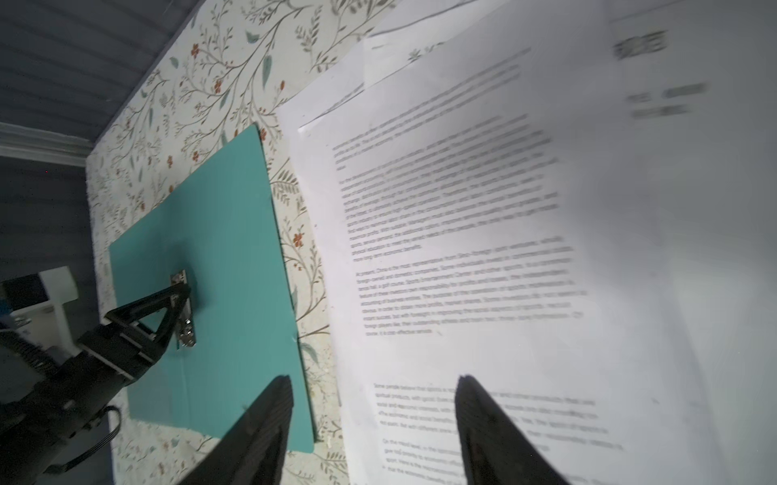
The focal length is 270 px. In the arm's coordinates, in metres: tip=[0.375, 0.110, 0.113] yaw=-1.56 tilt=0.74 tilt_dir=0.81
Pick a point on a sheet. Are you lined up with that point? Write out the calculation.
Sheet: pixel (470, 176)
Where the gripper would land, going straight down: (455, 320)
Gap right in the picture: about 0.012 m
Gap up in the picture: about 0.087 m
Picture right, in the arm's axes = (cos(yaw), sin(yaw)) = (cos(-1.56), sin(-1.56)) = (0.011, -1.000)
Picture up, in the arm's axes = (-sin(yaw), cos(yaw)) = (1.000, 0.011)
Move = gap right * picture right + gap up * picture up = 0.012 * (0.011, -1.000) + 0.087 * (1.000, 0.011) = (0.087, -0.011) m
Goal = tip + move = (0.375, 0.110) + (0.087, -0.011) = (0.462, 0.099) m
Distance to move = sqrt(0.087^2 + (-0.011)^2) = 0.088 m
Lined up (within 0.02 m)? 0.088 >= 0.02, so no
